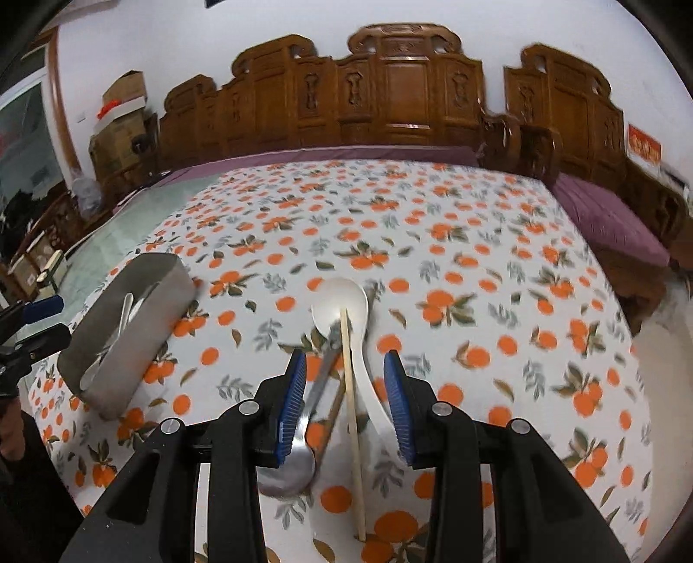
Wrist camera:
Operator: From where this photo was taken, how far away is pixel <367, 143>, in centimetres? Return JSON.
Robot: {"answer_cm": 109.6}
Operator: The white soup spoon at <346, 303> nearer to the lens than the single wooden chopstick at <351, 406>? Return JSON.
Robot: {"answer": false}
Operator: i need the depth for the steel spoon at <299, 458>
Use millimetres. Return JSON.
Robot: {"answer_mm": 152}
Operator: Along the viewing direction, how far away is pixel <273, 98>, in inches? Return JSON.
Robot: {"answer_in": 43.3}
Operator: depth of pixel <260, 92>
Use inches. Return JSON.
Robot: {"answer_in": 43.0}
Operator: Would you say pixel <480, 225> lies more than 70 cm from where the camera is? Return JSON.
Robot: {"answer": false}
